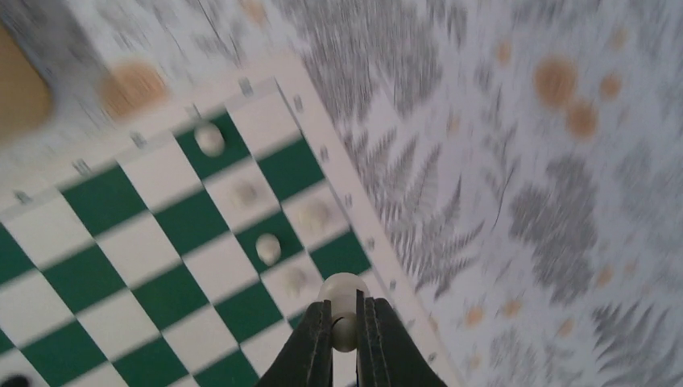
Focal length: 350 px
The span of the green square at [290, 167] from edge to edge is 1.4 in.
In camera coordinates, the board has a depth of 8.9 in.
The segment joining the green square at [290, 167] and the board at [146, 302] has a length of 5.1 in.
